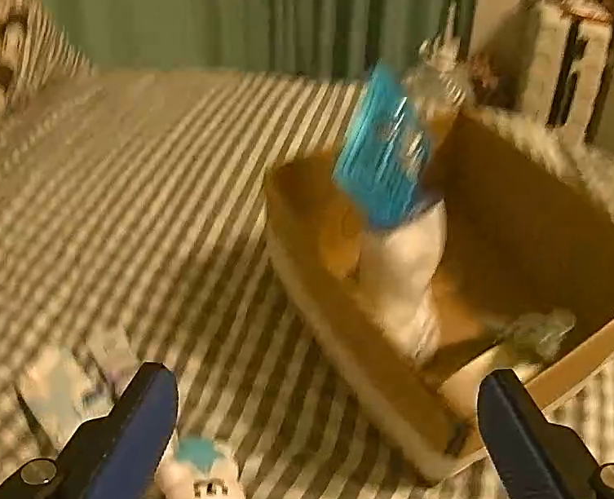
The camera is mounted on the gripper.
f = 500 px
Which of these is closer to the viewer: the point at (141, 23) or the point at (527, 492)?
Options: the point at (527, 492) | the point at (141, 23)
the point at (527, 492)
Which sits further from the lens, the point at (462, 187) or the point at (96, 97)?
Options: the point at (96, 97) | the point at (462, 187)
the point at (96, 97)
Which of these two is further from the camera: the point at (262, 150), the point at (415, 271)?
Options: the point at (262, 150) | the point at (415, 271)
the point at (262, 150)
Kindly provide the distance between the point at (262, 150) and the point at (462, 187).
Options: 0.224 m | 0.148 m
0.224 m
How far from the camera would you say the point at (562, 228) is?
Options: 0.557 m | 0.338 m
0.338 m
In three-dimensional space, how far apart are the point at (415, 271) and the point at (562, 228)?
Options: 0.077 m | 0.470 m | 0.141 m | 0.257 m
0.141 m
